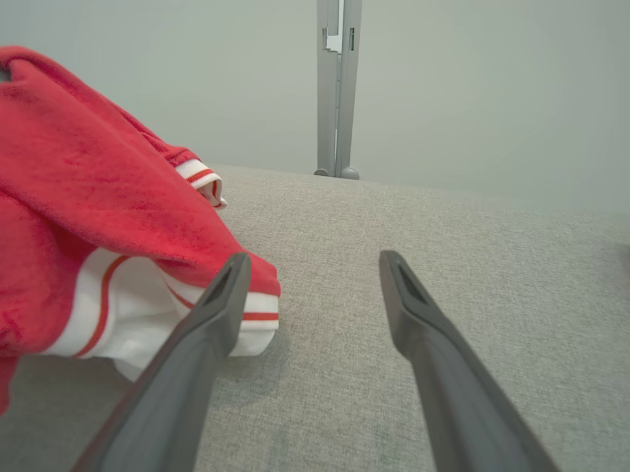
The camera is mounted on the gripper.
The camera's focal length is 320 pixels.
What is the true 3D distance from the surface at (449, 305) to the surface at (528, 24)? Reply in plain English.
About 49.7 centimeters apart.
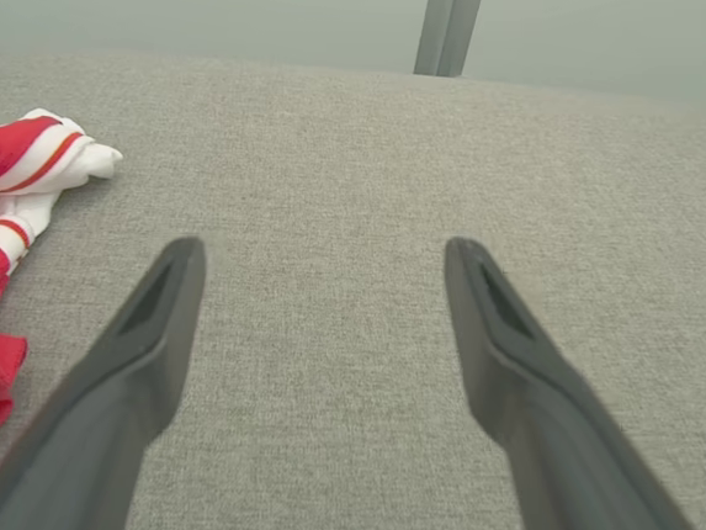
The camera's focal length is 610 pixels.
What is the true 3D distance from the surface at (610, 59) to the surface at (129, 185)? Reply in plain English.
About 67.8 centimeters apart.
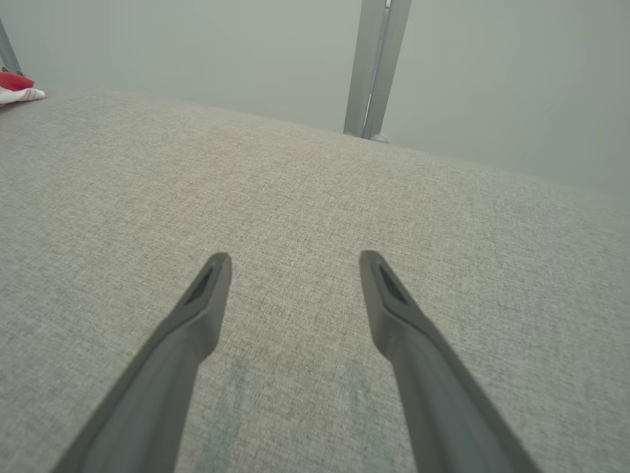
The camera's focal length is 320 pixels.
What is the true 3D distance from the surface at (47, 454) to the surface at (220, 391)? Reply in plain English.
About 6.2 centimeters apart.
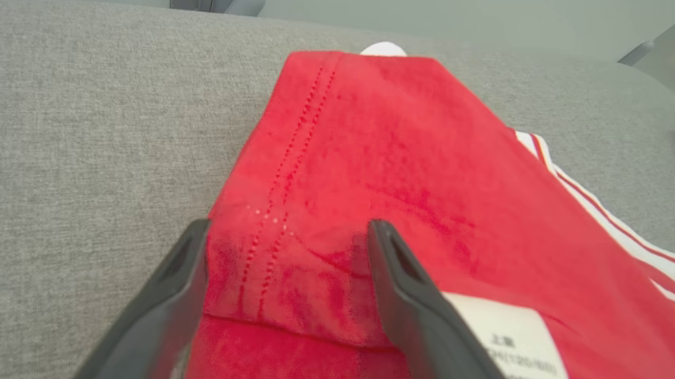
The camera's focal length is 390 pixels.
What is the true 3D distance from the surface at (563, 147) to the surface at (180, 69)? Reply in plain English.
About 22.6 centimeters apart.
